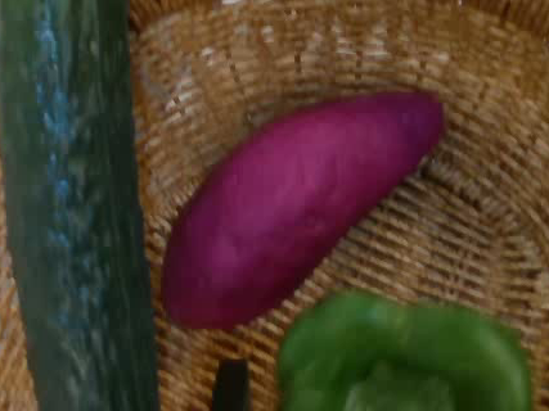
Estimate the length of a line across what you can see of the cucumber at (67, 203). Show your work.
True size ≈ 3.7 cm
Opposite edges: (6, 209), (137, 198)
Size in the image = √((137 - 6)² + (209 - 198)²) = 131 px
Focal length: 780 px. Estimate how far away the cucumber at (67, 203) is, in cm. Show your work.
Distance = focal length × true size / size in the image = 780 × 3.7 / 131 = 22.0 cm
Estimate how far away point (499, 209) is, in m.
0.26
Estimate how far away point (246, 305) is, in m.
0.25
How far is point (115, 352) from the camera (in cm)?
22.3
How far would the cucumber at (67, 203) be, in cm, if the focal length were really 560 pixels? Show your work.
Distance = focal length × true size / size in the image = 560 × 3.7 / 131 = 15.8 cm
